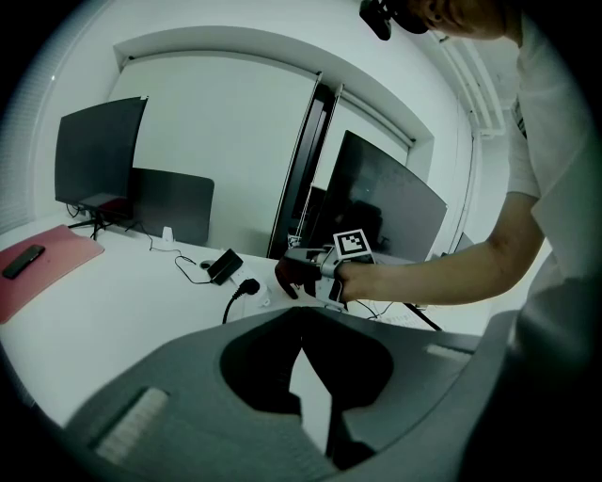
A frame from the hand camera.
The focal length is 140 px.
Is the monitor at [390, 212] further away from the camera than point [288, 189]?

No.

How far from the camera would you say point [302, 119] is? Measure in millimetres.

Point [302, 119] has a depth from the camera of 592 millimetres.

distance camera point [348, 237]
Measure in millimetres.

Point [348, 237] appears at a camera distance of 287 millimetres.

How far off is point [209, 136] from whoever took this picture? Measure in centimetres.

The depth of point [209, 136] is 50.7 centimetres.

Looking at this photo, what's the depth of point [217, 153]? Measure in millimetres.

The z-distance from the camera to point [217, 153] is 544 millimetres.

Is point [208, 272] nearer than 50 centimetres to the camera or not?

Yes.

